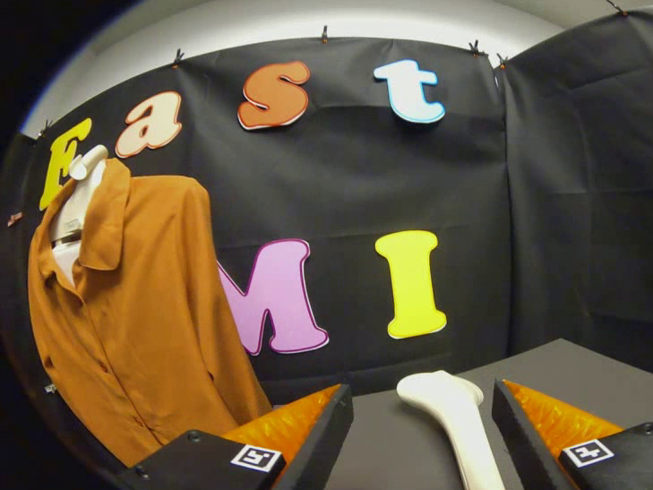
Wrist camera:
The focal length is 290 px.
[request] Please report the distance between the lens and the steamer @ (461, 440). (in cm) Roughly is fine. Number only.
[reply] 19
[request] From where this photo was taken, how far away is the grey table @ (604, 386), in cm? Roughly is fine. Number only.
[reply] 20
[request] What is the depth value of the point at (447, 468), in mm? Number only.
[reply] 197
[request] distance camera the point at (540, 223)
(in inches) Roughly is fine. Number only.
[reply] 28
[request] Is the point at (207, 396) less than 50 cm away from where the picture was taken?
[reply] Yes
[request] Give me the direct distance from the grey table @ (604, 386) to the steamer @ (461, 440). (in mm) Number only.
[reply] 222
